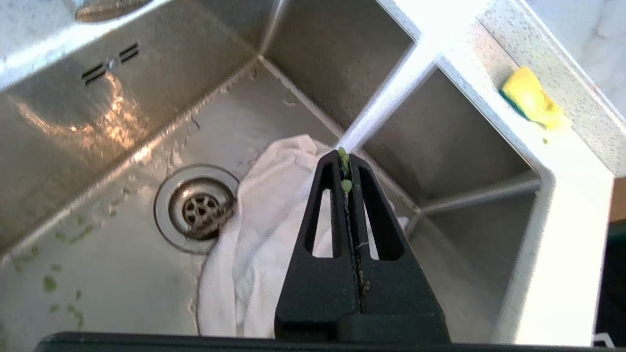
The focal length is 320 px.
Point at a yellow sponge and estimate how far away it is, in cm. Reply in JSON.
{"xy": [530, 98], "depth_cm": 39.4}
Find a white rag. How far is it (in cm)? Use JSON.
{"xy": [264, 215], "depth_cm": 45.5}
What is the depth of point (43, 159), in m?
0.27
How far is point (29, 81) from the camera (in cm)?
20.4
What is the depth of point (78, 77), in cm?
23.6
